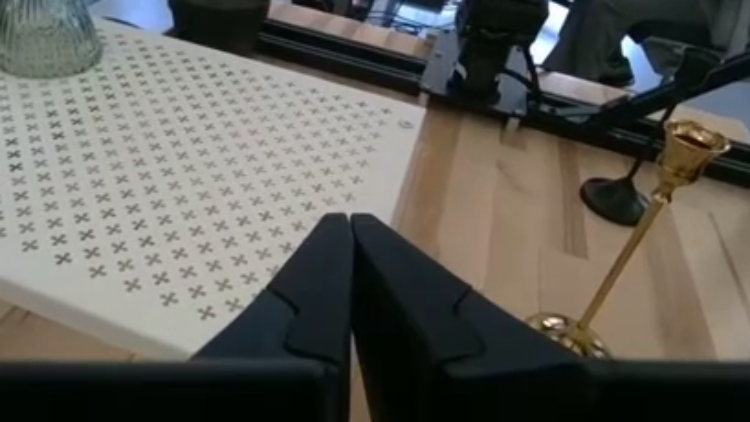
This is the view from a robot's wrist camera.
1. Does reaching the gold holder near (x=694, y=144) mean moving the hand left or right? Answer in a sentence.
To center on the gold holder, the arm must translate right.
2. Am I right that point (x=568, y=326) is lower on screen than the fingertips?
Yes.
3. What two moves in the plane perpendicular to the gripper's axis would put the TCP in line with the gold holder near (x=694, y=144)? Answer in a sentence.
To line the gripper up with the gold holder near (x=694, y=144) in its own frame, it should move 20.9 centimetres to the right and 5.7 centimetres down.
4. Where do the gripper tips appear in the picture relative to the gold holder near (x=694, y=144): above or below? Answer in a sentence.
The gripper tips appear below the gold holder near (x=694, y=144) in the picture.
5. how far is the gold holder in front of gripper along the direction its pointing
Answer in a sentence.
The along-axis distance from the fingertips to the gold holder works out to 21.2 centimetres.
